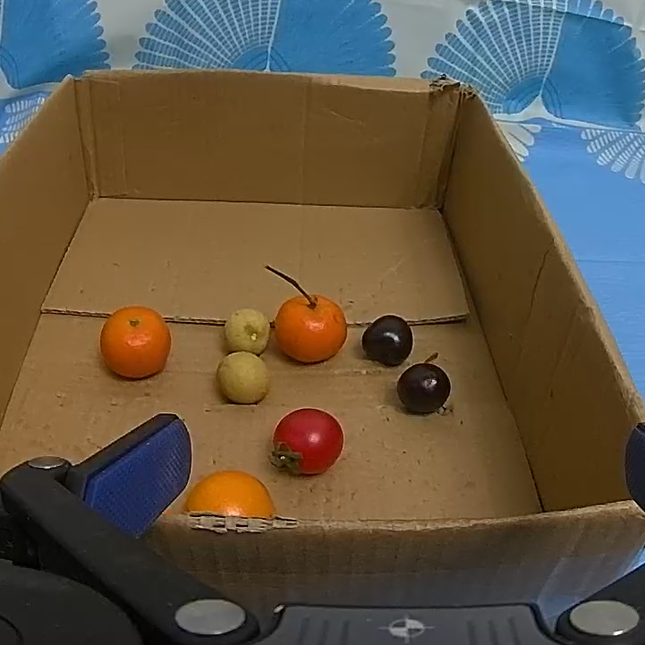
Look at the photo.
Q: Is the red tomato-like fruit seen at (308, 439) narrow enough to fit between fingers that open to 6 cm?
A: yes
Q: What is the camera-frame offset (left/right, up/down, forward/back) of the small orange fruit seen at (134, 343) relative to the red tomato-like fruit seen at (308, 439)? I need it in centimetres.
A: left by 10.0 cm, up by 3.9 cm, forward by 3.8 cm
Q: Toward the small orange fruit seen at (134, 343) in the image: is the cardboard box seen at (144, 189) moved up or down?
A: down
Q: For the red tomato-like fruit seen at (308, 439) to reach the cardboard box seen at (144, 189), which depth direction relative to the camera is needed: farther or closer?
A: farther
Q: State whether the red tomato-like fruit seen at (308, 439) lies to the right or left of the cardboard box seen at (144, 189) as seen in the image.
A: right
